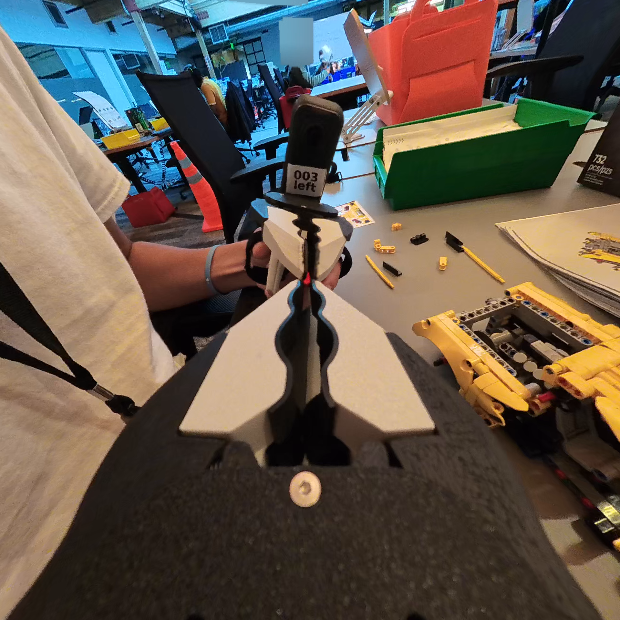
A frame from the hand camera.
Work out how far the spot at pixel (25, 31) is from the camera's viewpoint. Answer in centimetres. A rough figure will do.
387 cm
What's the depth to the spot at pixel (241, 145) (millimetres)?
4372 mm
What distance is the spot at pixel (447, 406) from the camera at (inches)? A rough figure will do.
3 in
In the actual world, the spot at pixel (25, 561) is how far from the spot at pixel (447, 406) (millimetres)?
246 mm
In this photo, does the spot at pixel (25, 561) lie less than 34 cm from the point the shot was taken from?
yes
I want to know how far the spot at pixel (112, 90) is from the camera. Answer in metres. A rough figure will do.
4.88 m
